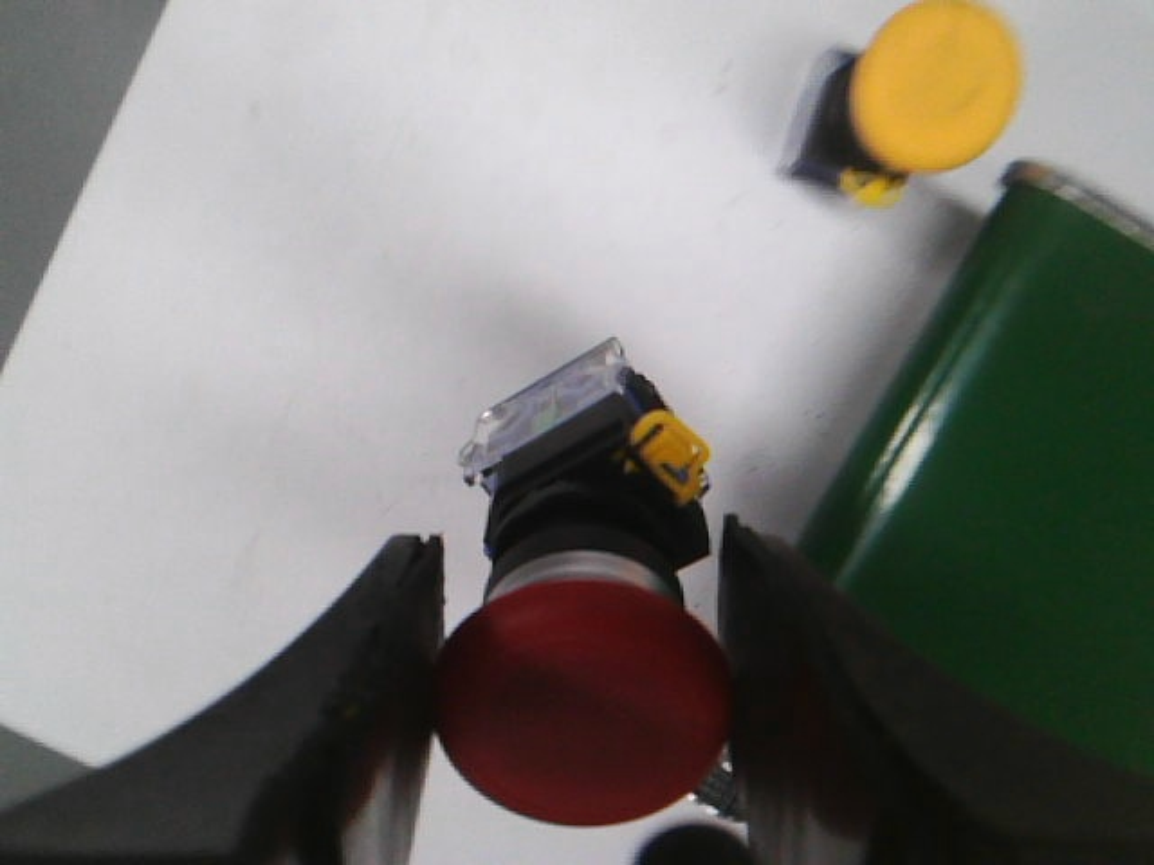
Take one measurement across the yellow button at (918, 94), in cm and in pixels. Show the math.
Real span ≈ 7.6 cm
Endpoints: (785, 173), (1018, 37)
Span in pixels = √((1018 − 785)² + (173 − 37)²) = 270 px
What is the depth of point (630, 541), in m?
0.13
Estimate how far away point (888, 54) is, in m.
0.20
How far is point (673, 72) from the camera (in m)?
0.28
